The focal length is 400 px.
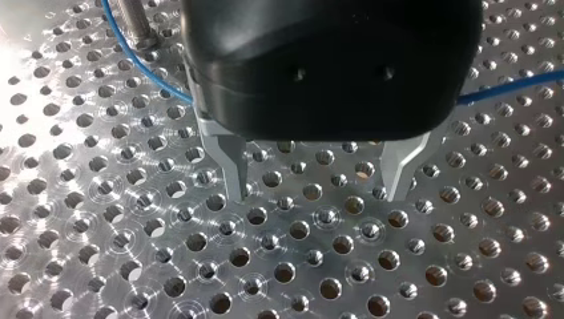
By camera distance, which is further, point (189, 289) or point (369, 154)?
point (369, 154)

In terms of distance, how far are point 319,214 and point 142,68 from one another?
12.5cm

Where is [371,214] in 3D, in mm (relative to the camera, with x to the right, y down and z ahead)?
(39, 19, 184)

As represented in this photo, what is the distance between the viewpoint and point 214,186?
190mm

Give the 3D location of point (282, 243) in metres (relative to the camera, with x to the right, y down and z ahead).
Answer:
(-0.002, 0.031, 0.176)

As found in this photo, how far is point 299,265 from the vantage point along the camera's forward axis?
0.172m

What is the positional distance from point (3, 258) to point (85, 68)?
108 mm

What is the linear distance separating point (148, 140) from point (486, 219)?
0.164m

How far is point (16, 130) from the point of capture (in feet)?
0.667

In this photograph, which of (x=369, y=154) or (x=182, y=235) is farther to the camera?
(x=369, y=154)

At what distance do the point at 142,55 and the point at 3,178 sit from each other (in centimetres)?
9.5

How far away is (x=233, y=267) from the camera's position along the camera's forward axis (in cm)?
17.1

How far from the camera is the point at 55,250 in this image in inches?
6.84

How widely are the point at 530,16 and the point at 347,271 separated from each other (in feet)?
0.663

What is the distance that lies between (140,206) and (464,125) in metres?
0.165

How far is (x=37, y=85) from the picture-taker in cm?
21.7

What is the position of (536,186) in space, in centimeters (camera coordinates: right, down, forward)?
(11.9, 0.7, 19.4)

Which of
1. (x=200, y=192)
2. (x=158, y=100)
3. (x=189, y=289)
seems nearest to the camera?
(x=189, y=289)

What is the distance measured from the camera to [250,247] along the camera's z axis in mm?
175

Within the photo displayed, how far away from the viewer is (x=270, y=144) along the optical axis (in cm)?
20.1

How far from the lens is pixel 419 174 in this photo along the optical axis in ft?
0.637

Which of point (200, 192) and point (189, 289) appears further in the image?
point (200, 192)

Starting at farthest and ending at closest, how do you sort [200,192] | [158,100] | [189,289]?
1. [158,100]
2. [200,192]
3. [189,289]
